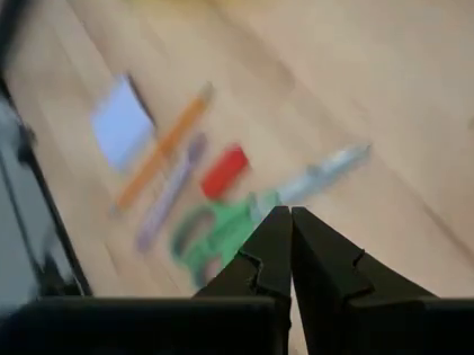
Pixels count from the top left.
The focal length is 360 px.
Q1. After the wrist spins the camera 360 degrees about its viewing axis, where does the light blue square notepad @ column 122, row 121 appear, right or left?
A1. left

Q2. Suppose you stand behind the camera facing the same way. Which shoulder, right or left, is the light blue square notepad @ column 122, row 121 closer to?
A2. left

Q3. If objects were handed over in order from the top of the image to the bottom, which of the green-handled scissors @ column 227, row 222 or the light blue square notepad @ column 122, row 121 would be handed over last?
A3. the green-handled scissors

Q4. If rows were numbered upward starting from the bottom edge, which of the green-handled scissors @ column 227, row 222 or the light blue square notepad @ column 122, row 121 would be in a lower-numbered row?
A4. the green-handled scissors

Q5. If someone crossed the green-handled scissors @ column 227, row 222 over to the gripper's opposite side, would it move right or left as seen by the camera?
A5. right

